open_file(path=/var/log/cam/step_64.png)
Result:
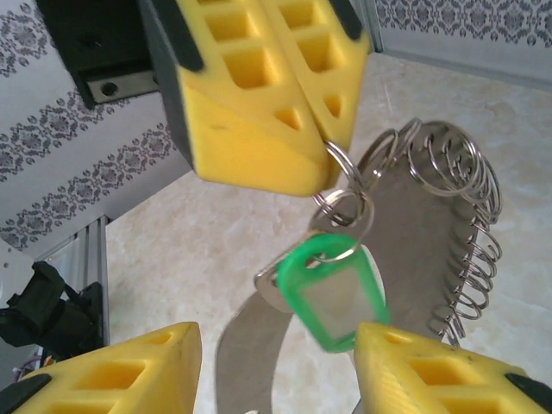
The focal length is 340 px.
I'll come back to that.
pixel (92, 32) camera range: 10.6 cm.
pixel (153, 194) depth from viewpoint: 77.6 cm.
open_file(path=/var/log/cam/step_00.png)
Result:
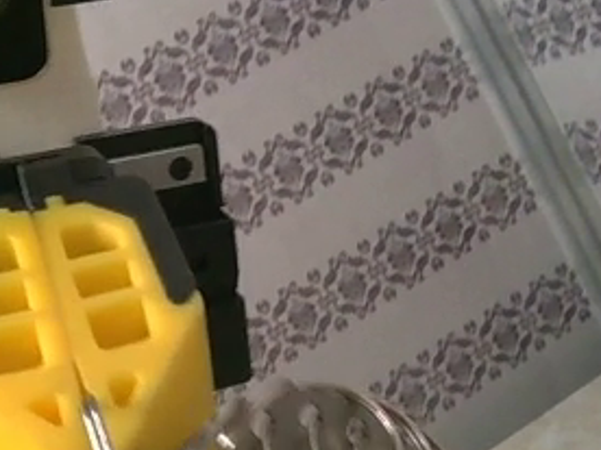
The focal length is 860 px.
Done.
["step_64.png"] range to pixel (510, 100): 48.6 cm.
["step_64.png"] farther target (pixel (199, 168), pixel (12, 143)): Pixel (12, 143).
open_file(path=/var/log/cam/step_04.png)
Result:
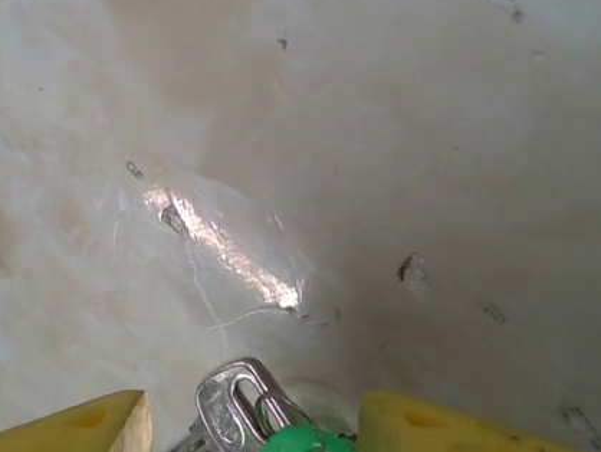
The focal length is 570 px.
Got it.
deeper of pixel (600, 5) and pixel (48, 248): Pixel (48, 248).
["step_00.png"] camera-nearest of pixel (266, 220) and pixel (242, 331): Pixel (242, 331).
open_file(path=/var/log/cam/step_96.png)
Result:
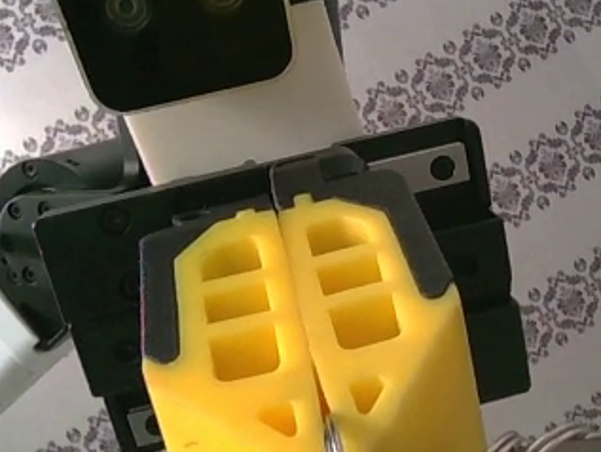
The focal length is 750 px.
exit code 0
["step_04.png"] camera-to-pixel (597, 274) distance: 10.1 cm.
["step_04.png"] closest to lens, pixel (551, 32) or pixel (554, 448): Pixel (554, 448).
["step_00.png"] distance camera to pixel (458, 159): 91.5 cm.
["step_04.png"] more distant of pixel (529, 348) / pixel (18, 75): Pixel (18, 75).
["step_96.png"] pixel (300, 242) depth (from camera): 13.7 cm.
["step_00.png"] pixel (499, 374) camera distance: 93.8 cm.
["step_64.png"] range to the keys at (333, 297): 8.7 cm.
